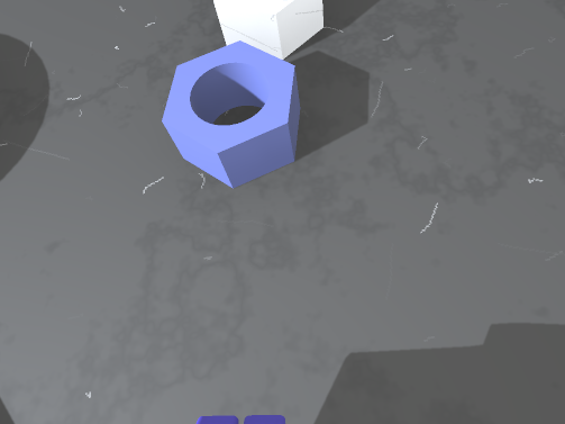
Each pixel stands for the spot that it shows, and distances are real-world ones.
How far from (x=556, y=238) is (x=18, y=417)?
0.158m

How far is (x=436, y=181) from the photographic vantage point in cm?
13.5

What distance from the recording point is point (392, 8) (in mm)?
172

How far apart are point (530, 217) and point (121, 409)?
5.02 inches

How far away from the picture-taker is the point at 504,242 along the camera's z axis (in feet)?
0.406

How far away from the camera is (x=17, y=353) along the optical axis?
0.127m

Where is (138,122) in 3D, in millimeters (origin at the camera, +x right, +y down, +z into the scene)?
(-52, -33, 161)

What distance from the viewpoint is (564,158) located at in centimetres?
13.4

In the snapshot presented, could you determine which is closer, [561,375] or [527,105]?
[561,375]

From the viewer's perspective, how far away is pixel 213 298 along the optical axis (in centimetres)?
12.7

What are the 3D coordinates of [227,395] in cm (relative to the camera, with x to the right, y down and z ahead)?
(-1.4, 4.9, 11.5)

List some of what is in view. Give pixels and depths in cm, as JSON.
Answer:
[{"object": "nut", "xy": [226, 91], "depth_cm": 15.1}]

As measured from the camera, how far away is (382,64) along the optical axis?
0.524ft

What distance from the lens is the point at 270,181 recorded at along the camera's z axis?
0.469 ft

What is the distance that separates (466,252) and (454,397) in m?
0.040

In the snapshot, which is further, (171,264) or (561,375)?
(171,264)

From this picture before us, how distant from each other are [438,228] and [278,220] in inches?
1.92
